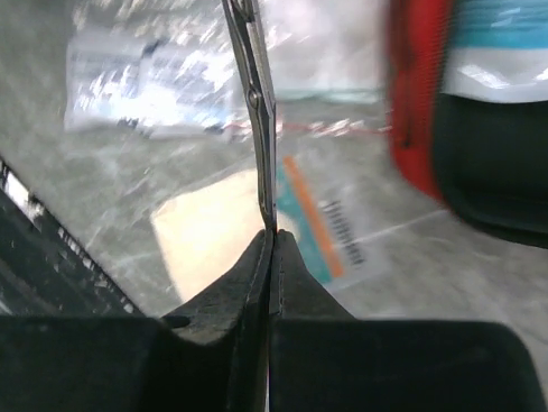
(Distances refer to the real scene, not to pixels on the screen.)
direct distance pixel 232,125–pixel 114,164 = 7.7 centimeters
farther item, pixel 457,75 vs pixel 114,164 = pixel 114,164
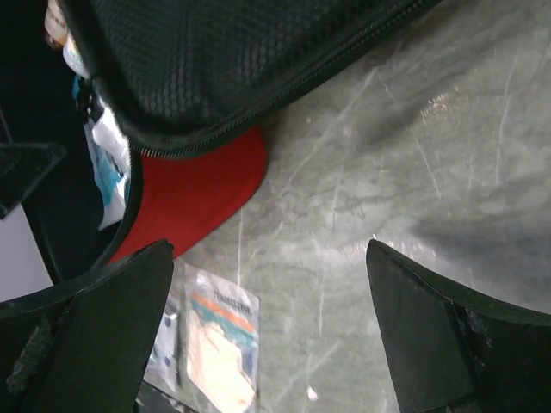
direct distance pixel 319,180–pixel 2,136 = 29.5 centimeters
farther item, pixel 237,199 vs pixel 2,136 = pixel 2,136
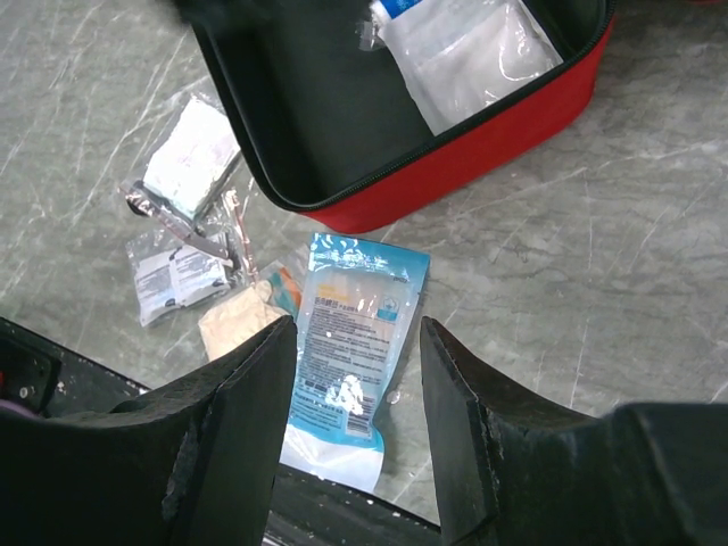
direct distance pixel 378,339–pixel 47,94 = 46.3 centimeters
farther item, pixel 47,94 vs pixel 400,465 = pixel 47,94
